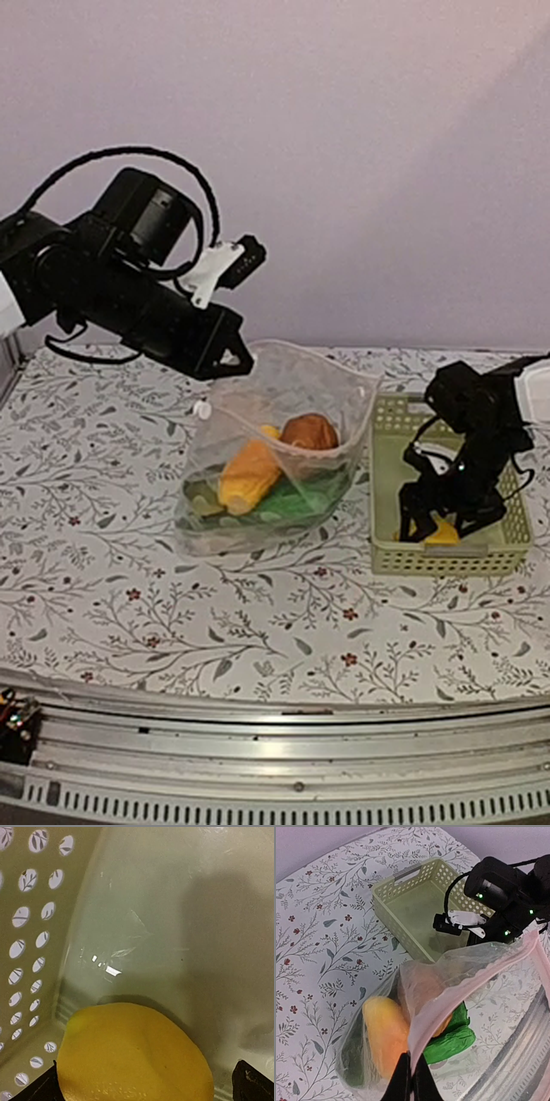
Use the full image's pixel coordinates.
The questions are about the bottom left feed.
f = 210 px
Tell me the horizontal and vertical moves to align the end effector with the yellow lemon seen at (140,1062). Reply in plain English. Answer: The offset is 0.4 cm to the left and 2.4 cm up.
